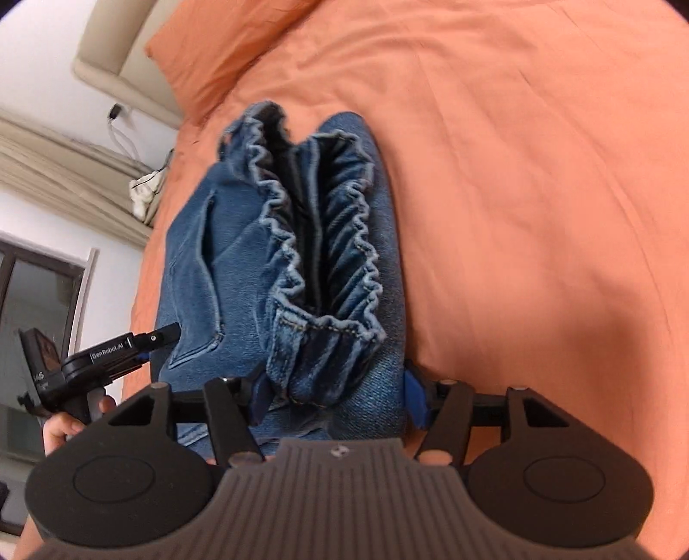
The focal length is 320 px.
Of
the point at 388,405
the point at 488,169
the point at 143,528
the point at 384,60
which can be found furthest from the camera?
the point at 384,60

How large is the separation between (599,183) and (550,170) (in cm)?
2.6

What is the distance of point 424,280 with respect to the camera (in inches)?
6.10

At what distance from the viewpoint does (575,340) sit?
99 mm

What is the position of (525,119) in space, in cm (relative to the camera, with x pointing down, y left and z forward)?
(-9.4, -9.7, 13.0)

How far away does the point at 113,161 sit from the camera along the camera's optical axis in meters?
1.098

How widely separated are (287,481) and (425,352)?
0.107 m

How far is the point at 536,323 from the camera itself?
11.2 cm

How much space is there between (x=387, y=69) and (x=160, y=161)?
54.39 inches

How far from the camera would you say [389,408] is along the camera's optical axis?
4.60 inches

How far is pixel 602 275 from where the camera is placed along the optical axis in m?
0.095

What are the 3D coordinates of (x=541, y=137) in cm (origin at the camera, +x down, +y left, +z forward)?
(-8.0, -10.0, 12.3)

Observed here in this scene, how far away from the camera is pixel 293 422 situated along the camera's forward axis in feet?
0.425

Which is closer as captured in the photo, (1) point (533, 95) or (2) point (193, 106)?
(1) point (533, 95)

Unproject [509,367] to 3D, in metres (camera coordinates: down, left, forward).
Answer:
(0.029, -0.068, 0.116)

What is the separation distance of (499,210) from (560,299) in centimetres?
5.2

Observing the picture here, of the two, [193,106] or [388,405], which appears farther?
[193,106]

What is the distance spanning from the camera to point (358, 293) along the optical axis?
128 millimetres

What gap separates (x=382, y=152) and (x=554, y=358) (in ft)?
0.556

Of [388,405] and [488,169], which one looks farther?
[488,169]

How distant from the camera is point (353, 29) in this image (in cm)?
29.8

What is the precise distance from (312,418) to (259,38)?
66.0cm

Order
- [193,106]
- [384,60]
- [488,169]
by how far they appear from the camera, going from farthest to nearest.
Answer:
[193,106]
[384,60]
[488,169]
